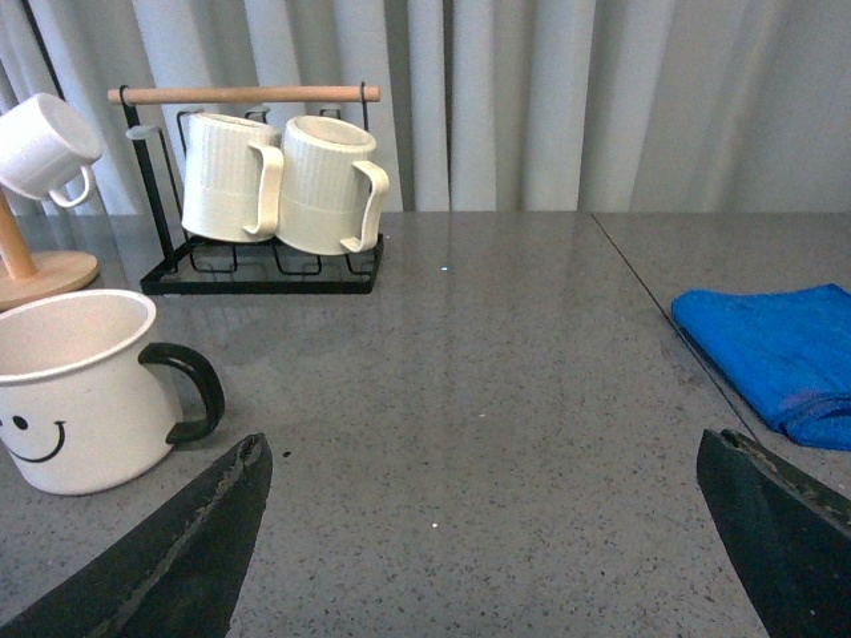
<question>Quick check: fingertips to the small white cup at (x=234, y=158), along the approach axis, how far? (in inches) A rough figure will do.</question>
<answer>15 inches</answer>
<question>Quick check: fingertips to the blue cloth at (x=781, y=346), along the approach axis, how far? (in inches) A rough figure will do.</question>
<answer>10 inches</answer>
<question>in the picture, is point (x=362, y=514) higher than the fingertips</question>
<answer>No</answer>
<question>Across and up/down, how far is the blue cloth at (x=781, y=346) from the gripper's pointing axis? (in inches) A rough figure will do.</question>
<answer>Right: 10 inches; down: 5 inches</answer>
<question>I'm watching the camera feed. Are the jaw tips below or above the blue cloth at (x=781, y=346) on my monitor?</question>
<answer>Below</answer>
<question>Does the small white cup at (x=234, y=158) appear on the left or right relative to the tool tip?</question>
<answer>Left</answer>
